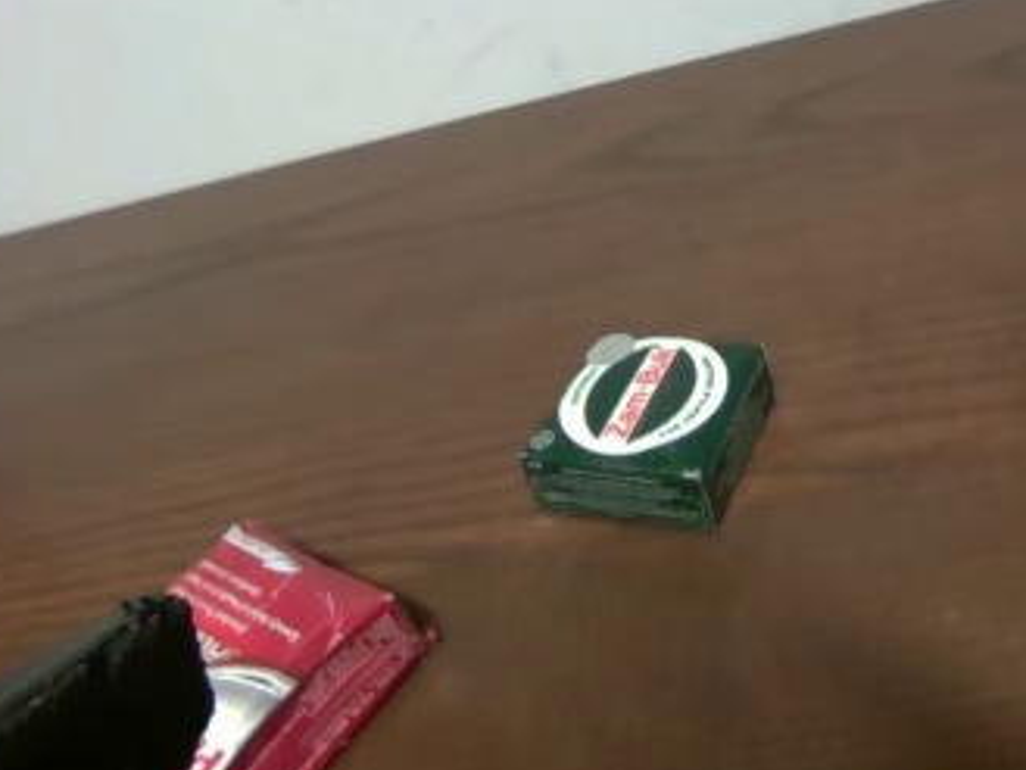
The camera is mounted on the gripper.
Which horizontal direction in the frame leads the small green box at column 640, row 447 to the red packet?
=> left
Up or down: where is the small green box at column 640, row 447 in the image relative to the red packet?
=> up
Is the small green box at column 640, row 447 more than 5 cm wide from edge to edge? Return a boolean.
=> true
